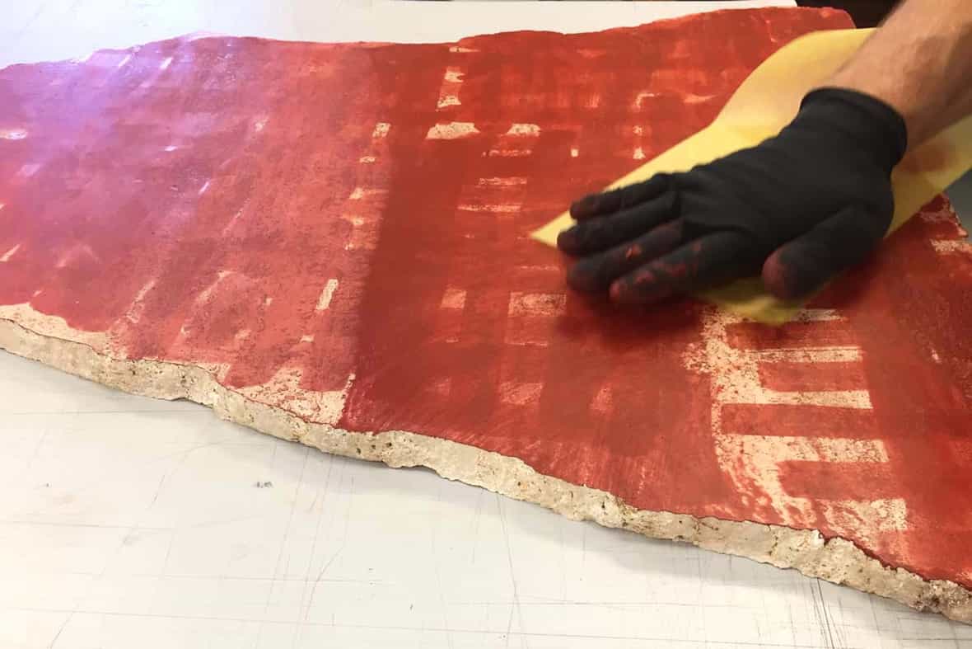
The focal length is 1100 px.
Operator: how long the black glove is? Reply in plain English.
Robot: At its longest, the black glove measures roughly 21.0 cm.
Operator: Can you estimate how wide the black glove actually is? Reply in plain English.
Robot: The real-world width of the black glove is close to 8.7 cm.
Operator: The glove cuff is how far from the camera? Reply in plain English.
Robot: From the look of it, the glove cuff is 67.8 cm from the camera.
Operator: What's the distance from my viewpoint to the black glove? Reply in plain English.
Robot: The distance between the lens and the black glove is 63.7 cm.
